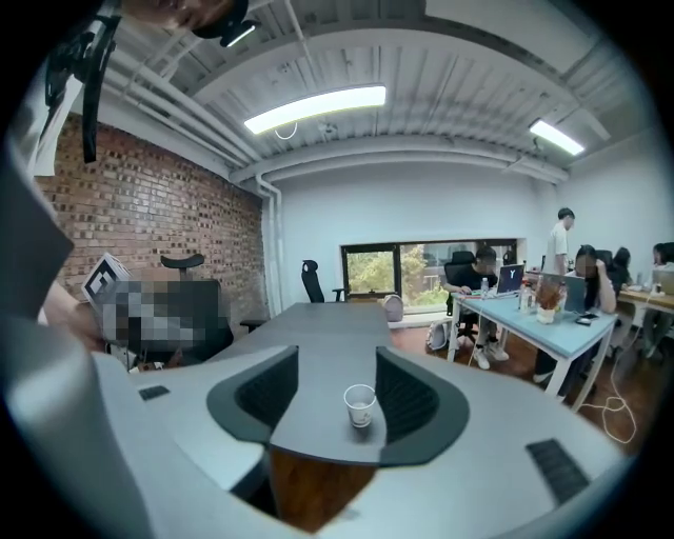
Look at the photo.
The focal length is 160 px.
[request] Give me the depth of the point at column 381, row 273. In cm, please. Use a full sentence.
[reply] The point at column 381, row 273 sits 253.9 cm from the camera.
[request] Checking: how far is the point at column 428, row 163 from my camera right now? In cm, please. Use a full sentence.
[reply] The distance between the lens and the point at column 428, row 163 is 208.6 cm.
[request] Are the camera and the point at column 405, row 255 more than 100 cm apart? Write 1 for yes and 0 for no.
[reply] 1
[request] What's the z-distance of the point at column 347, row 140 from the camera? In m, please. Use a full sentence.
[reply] The point at column 347, row 140 appears at a camera distance of 1.651 m.
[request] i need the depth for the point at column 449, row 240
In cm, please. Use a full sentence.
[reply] Seen from the camera, the point at column 449, row 240 lies at a depth of 221.6 cm.
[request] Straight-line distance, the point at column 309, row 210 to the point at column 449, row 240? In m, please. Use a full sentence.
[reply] The straight-line distance between the point at column 309, row 210 and the point at column 449, row 240 is 2.291 m.
